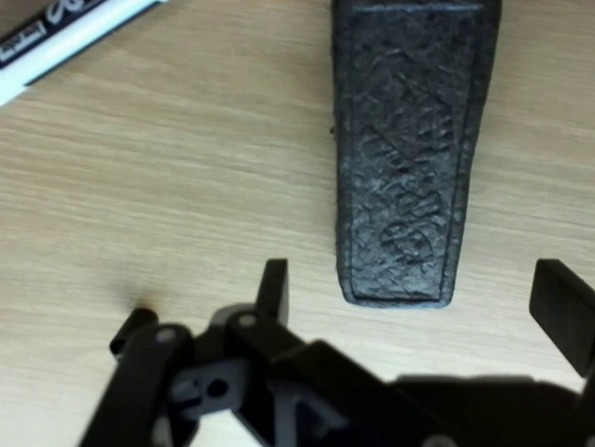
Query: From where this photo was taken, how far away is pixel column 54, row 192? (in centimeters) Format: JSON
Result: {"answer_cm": 20.9}
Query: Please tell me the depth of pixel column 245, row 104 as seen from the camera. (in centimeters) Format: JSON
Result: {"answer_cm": 17.6}
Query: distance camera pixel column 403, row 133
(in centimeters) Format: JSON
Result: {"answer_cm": 14.3}
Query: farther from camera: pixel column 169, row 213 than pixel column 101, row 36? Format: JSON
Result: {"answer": true}
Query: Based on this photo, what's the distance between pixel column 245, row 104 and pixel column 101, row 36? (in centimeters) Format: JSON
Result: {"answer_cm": 5.3}
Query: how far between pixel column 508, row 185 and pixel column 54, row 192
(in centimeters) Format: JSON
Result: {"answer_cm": 19.6}
